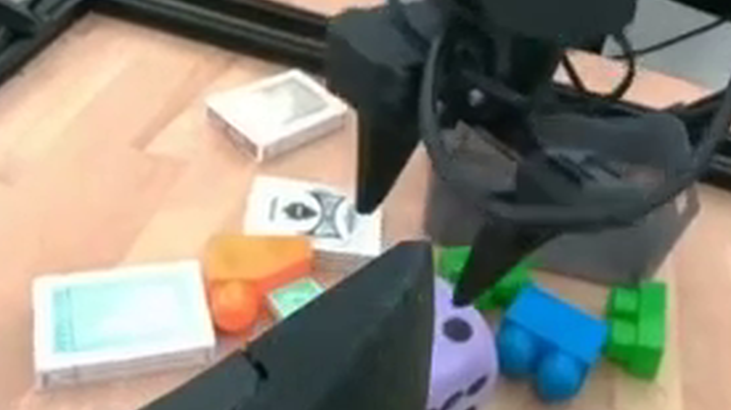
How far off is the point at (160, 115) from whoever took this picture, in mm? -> 698 millimeters
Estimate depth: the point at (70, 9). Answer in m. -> 0.762 meters
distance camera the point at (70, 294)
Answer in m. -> 0.541 meters
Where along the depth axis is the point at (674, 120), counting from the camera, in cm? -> 66.0 centimeters
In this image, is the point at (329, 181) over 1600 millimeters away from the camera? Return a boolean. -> False
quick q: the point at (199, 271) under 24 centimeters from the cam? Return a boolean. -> False
